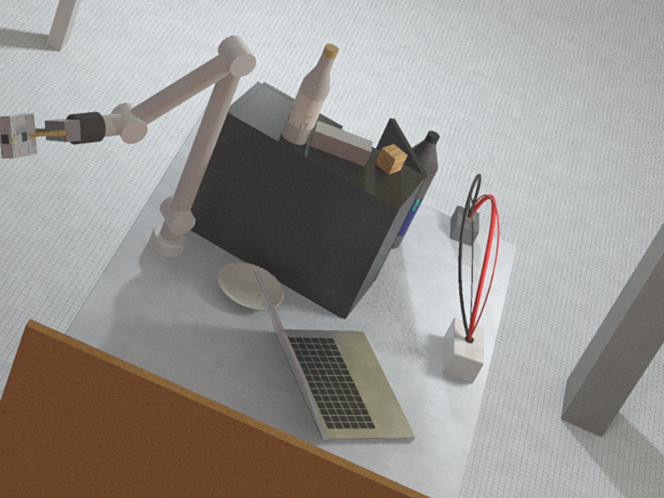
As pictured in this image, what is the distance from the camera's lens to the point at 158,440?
2.766 m

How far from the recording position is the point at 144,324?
3311mm

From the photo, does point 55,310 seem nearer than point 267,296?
No

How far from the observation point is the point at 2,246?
445.0cm

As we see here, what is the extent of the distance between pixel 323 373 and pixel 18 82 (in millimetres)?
2116

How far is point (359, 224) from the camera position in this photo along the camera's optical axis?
3436mm

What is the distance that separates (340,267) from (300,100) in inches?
15.01

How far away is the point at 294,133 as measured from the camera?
3.422 metres

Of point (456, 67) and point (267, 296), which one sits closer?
point (267, 296)

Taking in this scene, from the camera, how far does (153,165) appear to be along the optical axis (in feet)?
16.413

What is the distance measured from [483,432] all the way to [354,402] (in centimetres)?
130.7

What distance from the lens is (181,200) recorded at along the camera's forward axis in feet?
11.263

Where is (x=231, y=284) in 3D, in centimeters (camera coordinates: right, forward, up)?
(-21.9, 351.1, -7.7)

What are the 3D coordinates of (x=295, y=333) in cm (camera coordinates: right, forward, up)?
(-7.7, 344.8, -18.0)

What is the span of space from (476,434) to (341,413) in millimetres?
1334

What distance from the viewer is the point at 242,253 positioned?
141.27 inches
